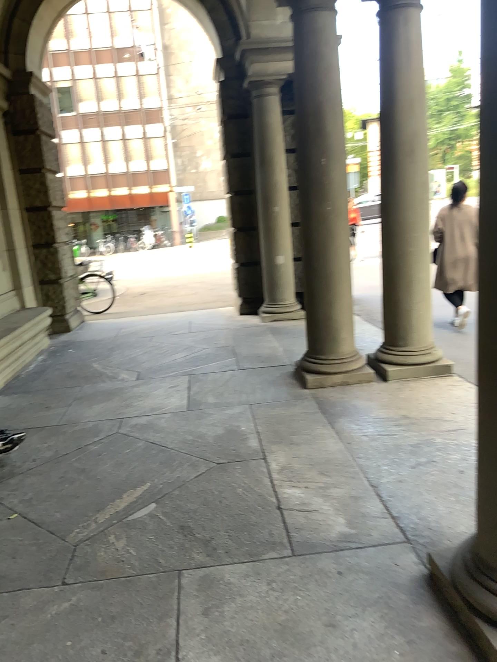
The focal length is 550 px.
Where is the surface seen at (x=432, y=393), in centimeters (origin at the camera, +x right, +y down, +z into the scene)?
(142, 53, 423)

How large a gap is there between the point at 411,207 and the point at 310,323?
1260mm

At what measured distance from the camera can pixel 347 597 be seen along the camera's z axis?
208cm

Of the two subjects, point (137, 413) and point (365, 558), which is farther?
point (137, 413)

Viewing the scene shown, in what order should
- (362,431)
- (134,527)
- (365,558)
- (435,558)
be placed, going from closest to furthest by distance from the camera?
1. (435,558)
2. (365,558)
3. (134,527)
4. (362,431)

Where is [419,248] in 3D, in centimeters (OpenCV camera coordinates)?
(145, -63, 464)

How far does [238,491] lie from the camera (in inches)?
116

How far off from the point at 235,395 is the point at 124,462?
4.25 feet

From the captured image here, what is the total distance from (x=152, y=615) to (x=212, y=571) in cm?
32

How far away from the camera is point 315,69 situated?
13.8 feet

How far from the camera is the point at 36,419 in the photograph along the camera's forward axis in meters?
4.26

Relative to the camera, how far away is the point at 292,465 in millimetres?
3195

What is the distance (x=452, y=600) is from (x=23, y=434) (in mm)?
3072

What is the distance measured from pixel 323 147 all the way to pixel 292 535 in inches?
118

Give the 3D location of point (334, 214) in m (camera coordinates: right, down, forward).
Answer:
(0.70, -0.88, 4.46)

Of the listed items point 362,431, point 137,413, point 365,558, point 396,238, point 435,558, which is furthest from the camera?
point 396,238

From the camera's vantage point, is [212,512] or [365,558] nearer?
[365,558]

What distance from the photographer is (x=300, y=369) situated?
15.2ft

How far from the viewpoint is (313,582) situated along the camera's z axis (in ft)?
7.17

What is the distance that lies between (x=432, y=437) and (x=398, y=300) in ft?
5.05

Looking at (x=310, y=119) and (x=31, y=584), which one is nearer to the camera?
(x=31, y=584)

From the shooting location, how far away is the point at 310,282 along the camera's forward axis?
4590 millimetres

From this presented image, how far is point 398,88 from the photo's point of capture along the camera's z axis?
14.1 feet
